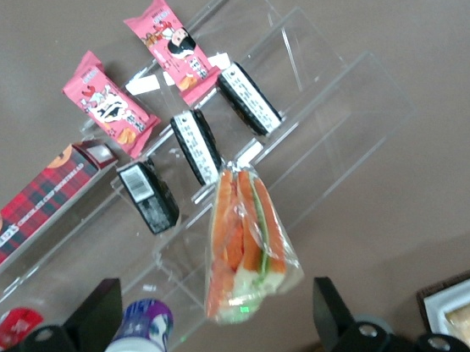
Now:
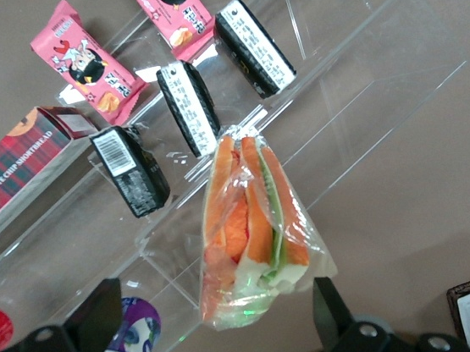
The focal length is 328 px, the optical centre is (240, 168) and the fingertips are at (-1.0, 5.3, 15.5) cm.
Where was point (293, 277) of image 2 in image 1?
[274, 282]
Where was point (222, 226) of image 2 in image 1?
[224, 245]
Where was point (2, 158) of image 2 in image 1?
[43, 186]
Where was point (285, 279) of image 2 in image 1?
[269, 283]
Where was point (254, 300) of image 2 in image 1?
[248, 300]
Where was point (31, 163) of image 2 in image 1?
[66, 190]
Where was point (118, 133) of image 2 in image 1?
[140, 167]
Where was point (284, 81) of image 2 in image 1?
[272, 126]
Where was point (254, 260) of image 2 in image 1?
[247, 270]
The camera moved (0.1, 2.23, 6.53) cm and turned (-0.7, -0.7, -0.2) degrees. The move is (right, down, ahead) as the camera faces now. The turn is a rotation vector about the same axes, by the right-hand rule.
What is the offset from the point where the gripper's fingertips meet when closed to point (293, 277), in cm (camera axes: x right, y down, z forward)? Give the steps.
Same point in image 1: (274, 282)
Lens distortion: small
Corrected for the turn = (274, 282) rotated by (0.7, 0.7, 0.2) degrees = (278, 278)
Parallax in x = 278 - 293 = -15 px
Pixels from centre = 278 - 240 = 38 px
Depth = (focal length · move right - pixels from centre · move ahead) / parallax = (328 · 0.1 - 38 · 6.53) / (-15) = (32.8 - 248.14) / (-15) = -215.34 / (-15) = 14.4 cm
Right of the camera = (x - centre x) · depth / focal length = (293 - 240) · 14.4 / 328 = 2.3 cm
Down from the camera = (y - centre y) · depth / focal length = (277 - 168) · 14.4 / 328 = 4.8 cm
Offset = (right, down, depth) - fingertips = (2.3, 4.8, 14.4) - (-1.0, 5.3, 15.5) = (3.3, -0.5, -1.1) cm
Is that point where the fingertips would close? maybe
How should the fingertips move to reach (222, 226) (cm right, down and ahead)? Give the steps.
Same point in image 1: (224, 245)
Lens distortion: small
Corrected for the turn = (224, 245) rotated by (0.7, 0.7, 0.2) degrees = (228, 241)
Parallax in y = 241 - 226 = 15 px
Pixels from centre = 241 - 168 = 73 px
Depth = (focal length · move down - pixels from centre · move ahead) / parallax = (328 · 2.23 - 73 · 6.53) / 15 = (731.44 - 476.69) / 15 = 254.75 / 15 = 17.0 cm
Right of the camera = (x - centre x) · depth / focal length = (222 - 240) · 17.0 / 328 = -0.9 cm
Down from the camera = (y - centre y) · depth / focal length = (226 - 168) · 17.0 / 328 = 3.0 cm
Offset = (right, down, depth) - fingertips = (-0.9, 3.0, 17.0) - (-1.0, 5.3, 15.5) = (0.1, -2.3, 1.5) cm
Is that point where the fingertips would close? no
